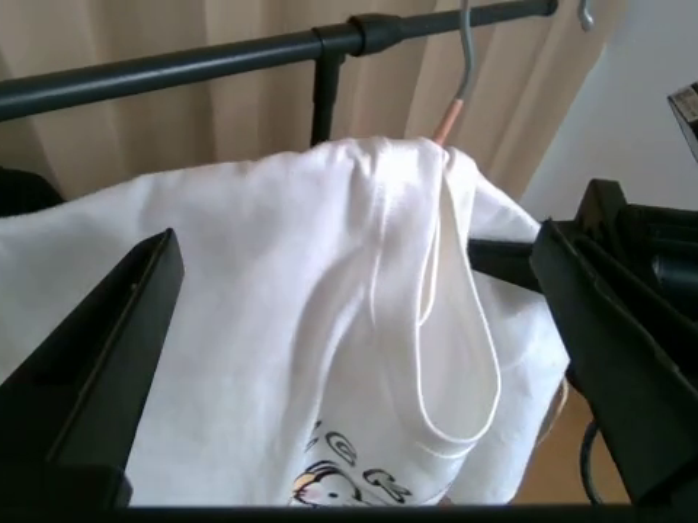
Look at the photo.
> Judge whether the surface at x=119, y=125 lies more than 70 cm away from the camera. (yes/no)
no
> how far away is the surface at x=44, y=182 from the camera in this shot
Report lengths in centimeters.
46.6
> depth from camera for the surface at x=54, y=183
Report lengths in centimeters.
53.9
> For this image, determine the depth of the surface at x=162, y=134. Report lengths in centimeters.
59.0
